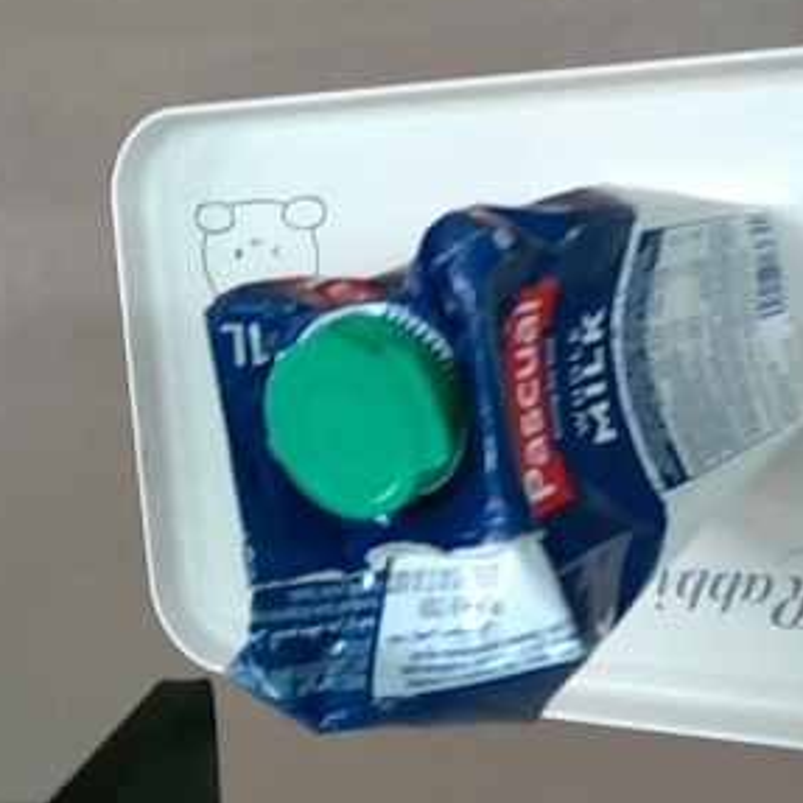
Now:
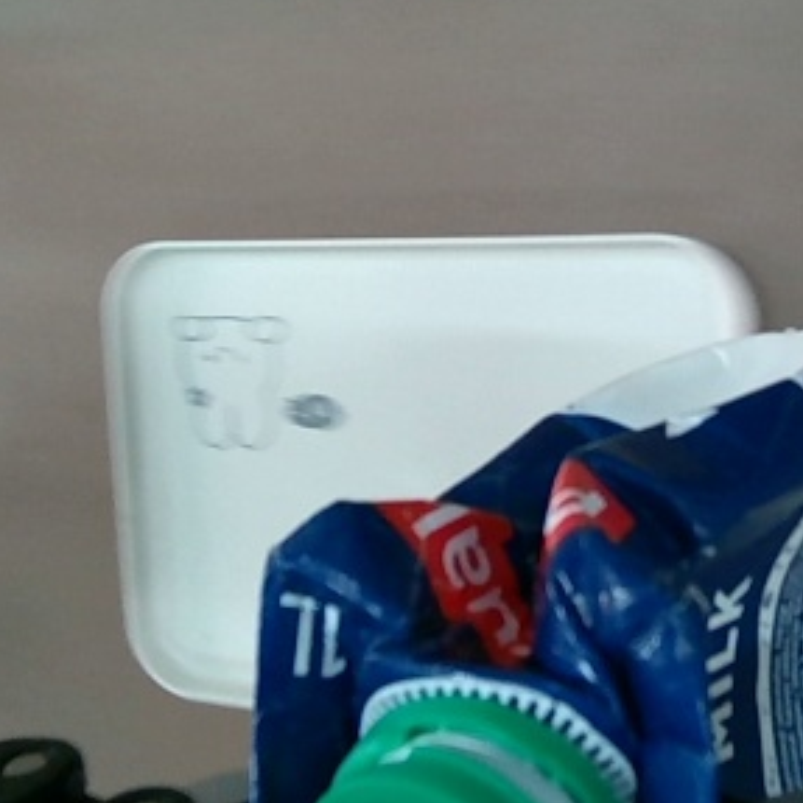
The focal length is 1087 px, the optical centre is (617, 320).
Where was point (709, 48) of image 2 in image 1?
out of view
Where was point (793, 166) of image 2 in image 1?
out of view
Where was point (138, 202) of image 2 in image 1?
[147, 66]
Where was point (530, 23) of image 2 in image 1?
out of view
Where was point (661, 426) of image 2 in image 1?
moved
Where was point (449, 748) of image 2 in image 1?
moved
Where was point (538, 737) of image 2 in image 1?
moved
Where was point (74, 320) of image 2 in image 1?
[77, 218]
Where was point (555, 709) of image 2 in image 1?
moved
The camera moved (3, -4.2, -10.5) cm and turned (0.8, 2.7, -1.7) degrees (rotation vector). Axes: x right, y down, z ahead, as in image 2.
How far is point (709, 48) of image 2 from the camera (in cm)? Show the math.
Match in image 1: out of view, so can't triangulate
Depth by eye ≈ 42.7 cm
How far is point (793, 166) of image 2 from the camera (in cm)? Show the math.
Match in image 1: out of view, so can't triangulate
Depth by eye ≈ 42.1 cm
